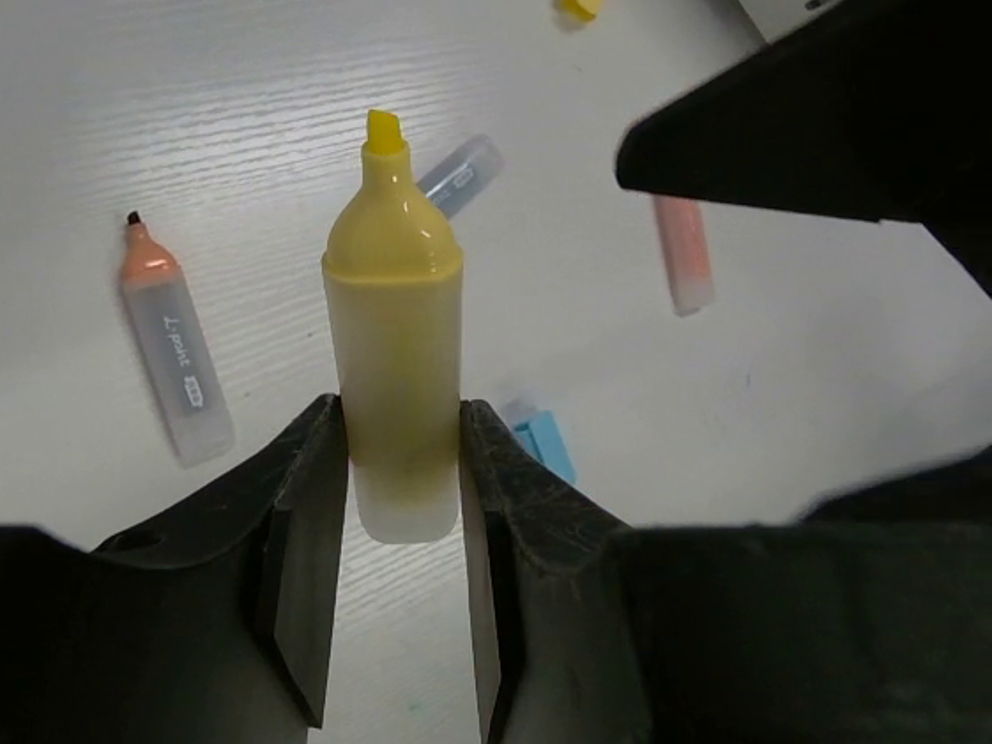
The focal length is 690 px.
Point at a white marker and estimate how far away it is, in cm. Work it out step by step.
Location: (177, 364)
Edge pixels: (128, 215), (208, 459)
Span in pixels = √((208 − 128)² + (459 − 215)²) = 257 px
True span ≈ 10.4 cm
Depth = focal length × true span / span in pixels = 690 × 10.4 / 257 = 27.9 cm
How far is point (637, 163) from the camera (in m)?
0.139
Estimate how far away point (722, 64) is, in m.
0.432
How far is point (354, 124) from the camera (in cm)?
32.4
